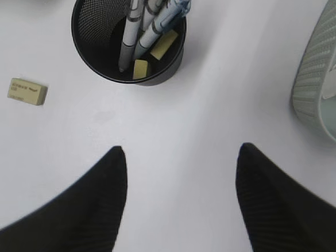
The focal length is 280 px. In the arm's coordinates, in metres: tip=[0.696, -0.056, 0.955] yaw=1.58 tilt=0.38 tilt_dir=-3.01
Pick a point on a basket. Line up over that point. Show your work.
Basket: pixel (321, 77)
Spot straight below the gripper: (187, 122)
Gap right in the image: about 0.103 m
Gap up in the image: about 0.042 m
Image right, in the arm's axes = (cos(yaw), sin(yaw)) = (cos(1.58), sin(1.58)) = (-0.009, 1.000)
Image up, in the arm's axes = (-sin(yaw), cos(yaw)) = (-1.000, -0.009)
Move = gap right * image right + gap up * image up = 0.103 * (-0.009, 1.000) + 0.042 * (-1.000, -0.009) = (-0.043, 0.103) m
Target = tip + move = (0.696, -0.056) + (-0.043, 0.103) = (0.653, 0.047) m
Distance to move = sqrt((-0.043)^2 + 0.103^2) = 0.112 m
Lined up before the move (within 0.02 m)? 0.112 >= 0.02, so no
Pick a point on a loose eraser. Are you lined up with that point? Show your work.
Loose eraser: pixel (26, 92)
Spot straight below the gripper: (187, 122)
Gap right in the image: about -0.167 m
Gap up in the image: about 0.033 m
Image right, in the arm's axes = (cos(yaw), sin(yaw)) = (cos(1.58), sin(1.58)) = (-0.009, 1.000)
Image up, in the arm's axes = (-sin(yaw), cos(yaw)) = (-1.000, -0.009)
Move = gap right * image right + gap up * image up = -0.167 * (-0.009, 1.000) + 0.033 * (-1.000, -0.009) = (-0.031, -0.167) m
Target = tip + move = (0.696, -0.056) + (-0.031, -0.167) = (0.665, -0.223) m
Distance to move = sqrt((-0.031)^2 + (-0.167)^2) = 0.170 m
Lined up (within 0.02 m)? 0.170 >= 0.02, so no
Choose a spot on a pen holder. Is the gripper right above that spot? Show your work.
Pen holder: pixel (129, 32)
Spot straight below the gripper: (187, 122)
Gap right in the image: about -0.047 m
Gap up in the image: about 0.082 m
Image right, in the arm's axes = (cos(yaw), sin(yaw)) = (cos(1.58), sin(1.58)) = (-0.009, 1.000)
Image up, in the arm's axes = (-sin(yaw), cos(yaw)) = (-1.000, -0.009)
Move = gap right * image right + gap up * image up = -0.047 * (-0.009, 1.000) + 0.082 * (-1.000, -0.009) = (-0.082, -0.048) m
Target = tip + move = (0.696, -0.056) + (-0.082, -0.048) = (0.614, -0.104) m
Distance to move = sqrt((-0.082)^2 + (-0.048)^2) = 0.095 m
Lined up (within 0.02 m)? 0.095 >= 0.02, so no
